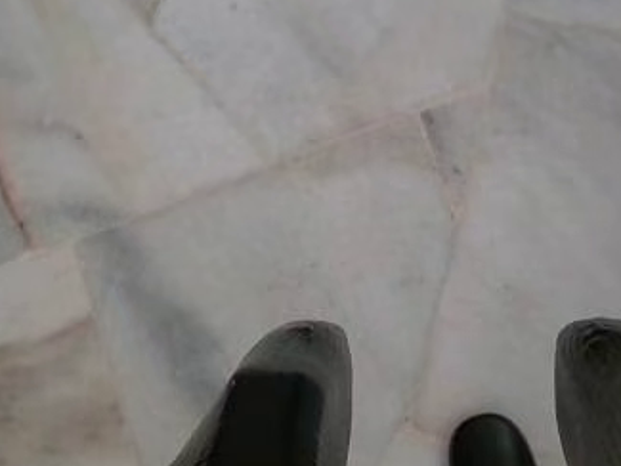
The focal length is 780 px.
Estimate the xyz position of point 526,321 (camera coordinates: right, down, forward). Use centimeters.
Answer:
(18.6, 7.7, 65.4)

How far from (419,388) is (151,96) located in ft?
1.25

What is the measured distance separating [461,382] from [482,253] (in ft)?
0.38

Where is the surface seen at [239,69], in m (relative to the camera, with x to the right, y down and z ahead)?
(-0.067, -0.156, 0.770)

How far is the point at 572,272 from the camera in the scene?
2.155 feet

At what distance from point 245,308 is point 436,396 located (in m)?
0.19

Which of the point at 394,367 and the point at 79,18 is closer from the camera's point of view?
the point at 394,367

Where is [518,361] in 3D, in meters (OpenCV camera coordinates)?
(0.178, 0.111, 0.647)

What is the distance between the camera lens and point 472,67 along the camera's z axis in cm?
72.2

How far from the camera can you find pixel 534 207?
26.67 inches

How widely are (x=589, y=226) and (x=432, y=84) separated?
7.67 inches

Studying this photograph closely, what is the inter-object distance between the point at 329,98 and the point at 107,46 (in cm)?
23.5

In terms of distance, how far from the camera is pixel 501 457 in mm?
610

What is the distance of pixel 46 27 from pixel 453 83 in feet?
1.37

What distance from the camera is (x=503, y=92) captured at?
27.93 inches

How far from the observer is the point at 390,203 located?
27.72 inches

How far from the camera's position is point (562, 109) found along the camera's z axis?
0.69m

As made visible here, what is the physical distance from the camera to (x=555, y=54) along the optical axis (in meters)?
0.71

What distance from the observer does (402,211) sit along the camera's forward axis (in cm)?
70.0
